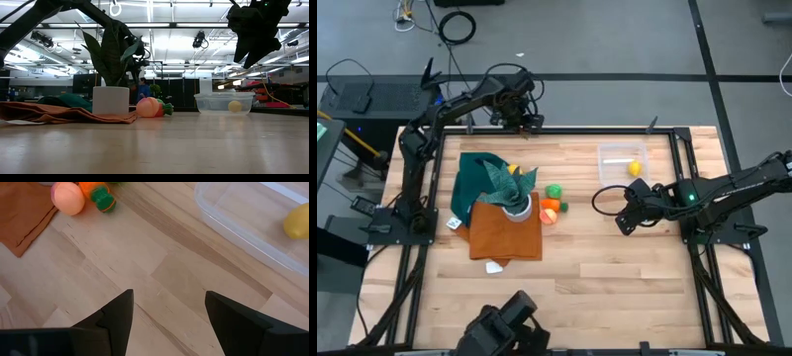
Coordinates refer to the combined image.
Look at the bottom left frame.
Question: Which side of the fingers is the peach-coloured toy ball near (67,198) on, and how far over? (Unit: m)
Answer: 0.145 m to the left

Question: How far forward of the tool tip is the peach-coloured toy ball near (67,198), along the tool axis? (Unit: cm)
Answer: 16.9 cm

